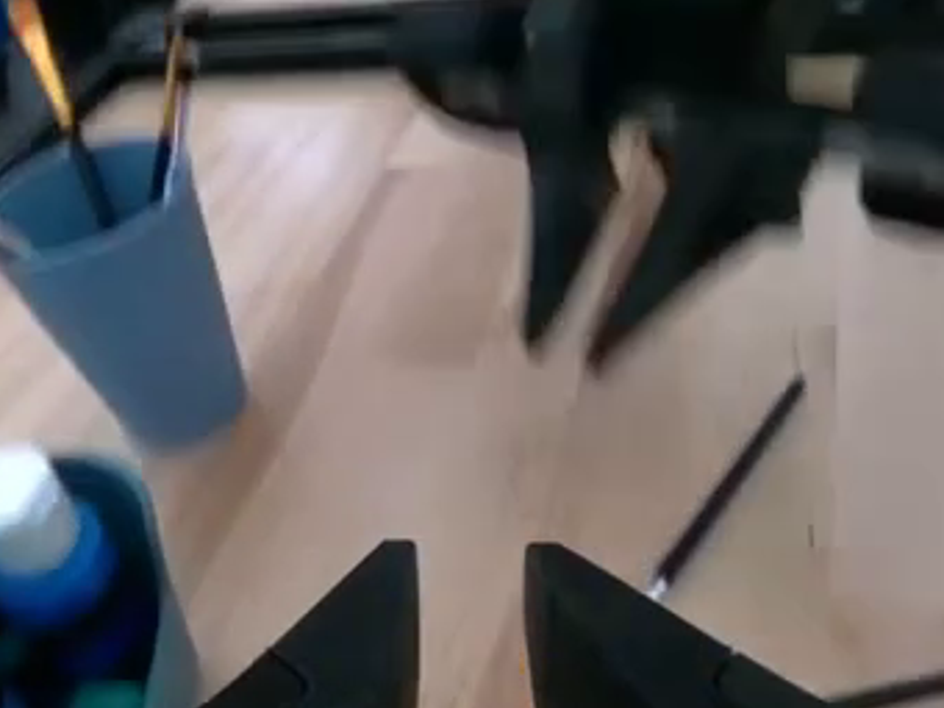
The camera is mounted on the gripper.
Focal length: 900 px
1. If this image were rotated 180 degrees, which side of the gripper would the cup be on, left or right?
right
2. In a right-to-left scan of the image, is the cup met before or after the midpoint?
after
